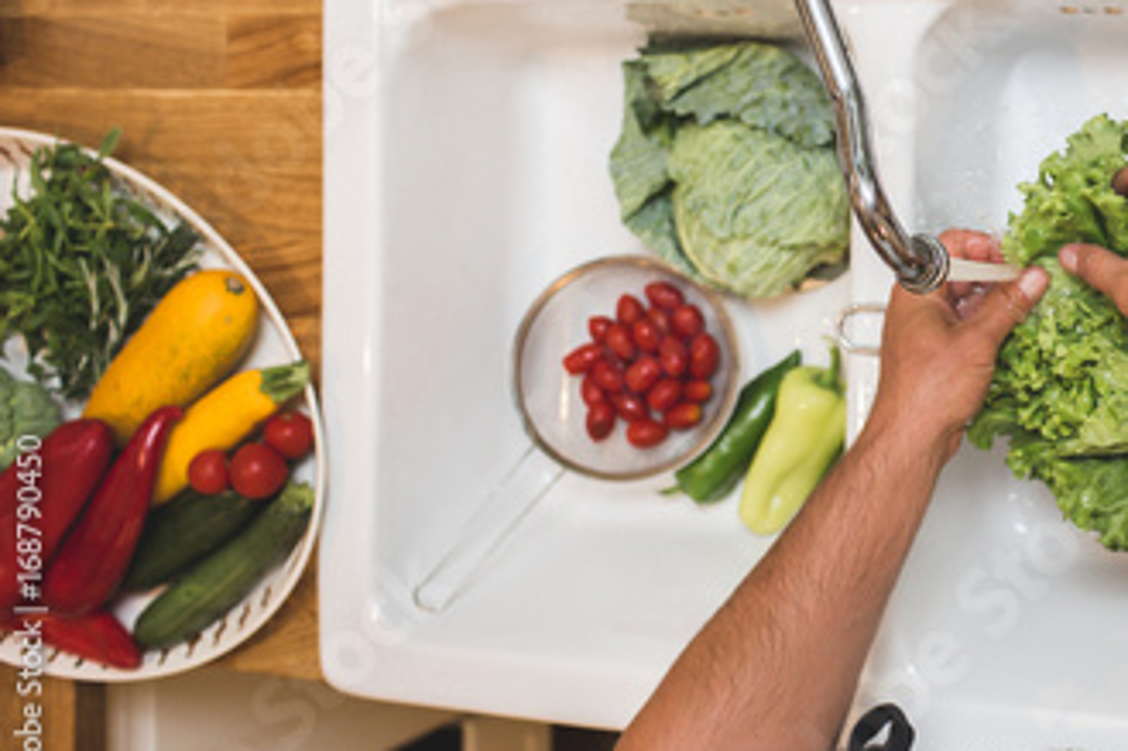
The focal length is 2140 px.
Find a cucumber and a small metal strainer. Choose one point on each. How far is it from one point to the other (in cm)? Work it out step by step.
Cucumber: at (228, 574), depth ~ 159.9 cm
Small metal strainer: at (567, 413), depth ~ 167.7 cm
Gap across the image ~ 26.9 cm
Depth gap = 167.7 - 159.9 = 7.8 cm
Distance = sqrt(gap across the image**2 + depth gap**2) = sqrt(26.9**2 + 7.8**2) = 28.0 cm
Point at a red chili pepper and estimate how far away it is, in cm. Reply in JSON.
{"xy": [111, 522], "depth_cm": 158.6}
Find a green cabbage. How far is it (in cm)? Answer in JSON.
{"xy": [732, 166], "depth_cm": 158.0}
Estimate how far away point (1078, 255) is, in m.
1.42
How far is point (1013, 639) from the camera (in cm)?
152.6
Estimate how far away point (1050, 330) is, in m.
1.42
